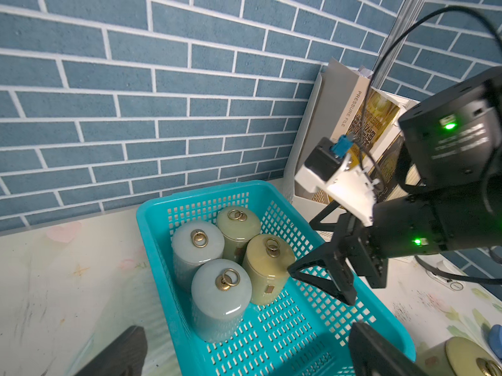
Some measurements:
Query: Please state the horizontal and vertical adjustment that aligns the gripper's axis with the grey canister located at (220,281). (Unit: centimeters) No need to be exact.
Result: 3 cm left / 12 cm down
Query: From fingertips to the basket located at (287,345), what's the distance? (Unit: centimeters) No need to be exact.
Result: 29 cm
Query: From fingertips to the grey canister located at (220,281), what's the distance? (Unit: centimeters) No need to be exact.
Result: 19 cm
